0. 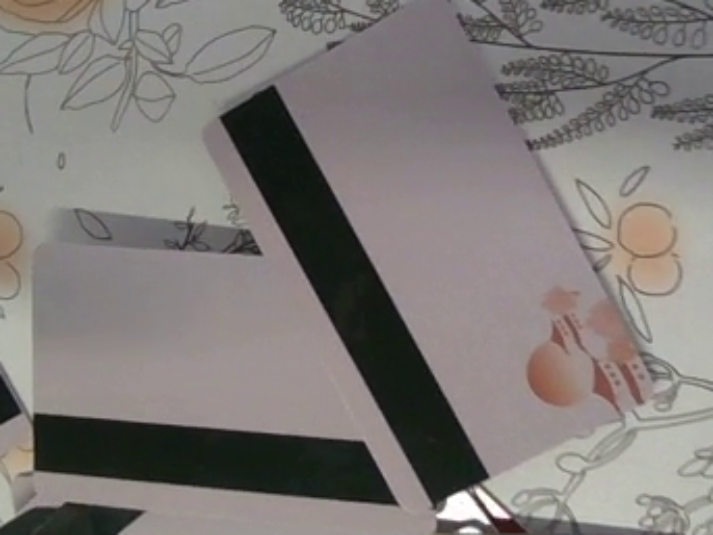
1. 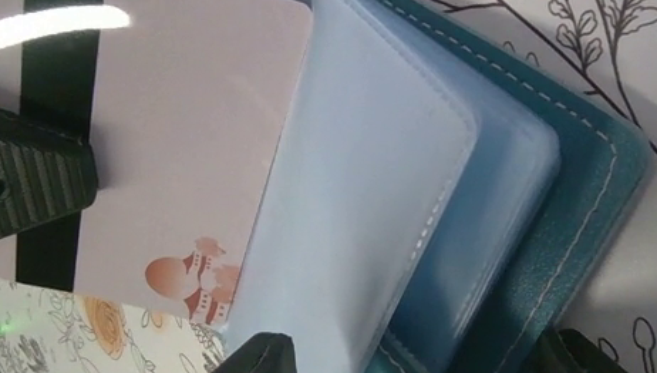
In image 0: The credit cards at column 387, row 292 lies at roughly 0.17m from the camera.
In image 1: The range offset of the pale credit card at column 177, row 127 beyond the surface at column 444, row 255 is 0.04m.
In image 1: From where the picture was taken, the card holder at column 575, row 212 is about 0.08m away.
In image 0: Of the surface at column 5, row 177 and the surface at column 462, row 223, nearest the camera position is the surface at column 462, row 223.
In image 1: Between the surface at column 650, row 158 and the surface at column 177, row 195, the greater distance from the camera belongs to the surface at column 177, row 195.
